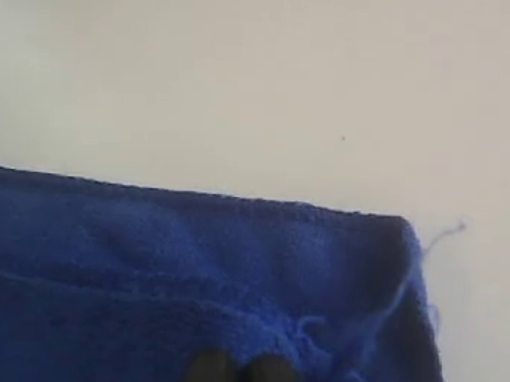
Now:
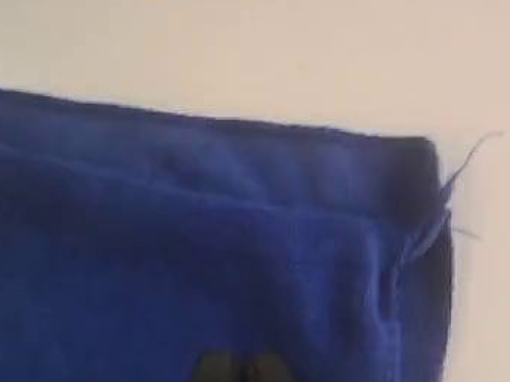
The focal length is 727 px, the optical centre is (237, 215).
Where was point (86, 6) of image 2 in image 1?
[96, 33]
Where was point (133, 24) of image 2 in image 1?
[149, 57]
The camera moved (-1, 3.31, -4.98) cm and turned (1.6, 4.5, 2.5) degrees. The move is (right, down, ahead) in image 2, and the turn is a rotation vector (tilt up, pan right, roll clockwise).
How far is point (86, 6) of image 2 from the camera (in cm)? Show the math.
In image 1: (96, 33)
Lens distortion: small
Without the rotation = (96, 33) rotated by (-1.6, -4.5, -2.5) degrees = (29, 59)
Shift in x = 29 - 86 = -57 px
Pixels from centre = 29 - 237 = -208 px
Depth = (focal length · move right - pixels from centre · move ahead) / shift = (727 · (-1) - (-208) · (-4.98)) / (-57) = (-727 - 1035.84) / (-57) = -1762.84 / (-57) = 30.9 cm
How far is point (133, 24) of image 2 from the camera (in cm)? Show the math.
In image 1: (149, 57)
Lens distortion: small
Without the rotation = (149, 57) rotated by (-1.6, -4.5, -2.5) degrees = (85, 81)
Shift in y = 81 - 24 = 57 px
Pixels from centre = 81 - 215 = -134 px
Depth = (focal length · move down - pixels from centre · move ahead) / shift = (727 · 3.31 - (-134) · (-4.98)) / 57 = (2406.37 - 667.32) / 57 = 1739.05 / 57 = 30.5 cm
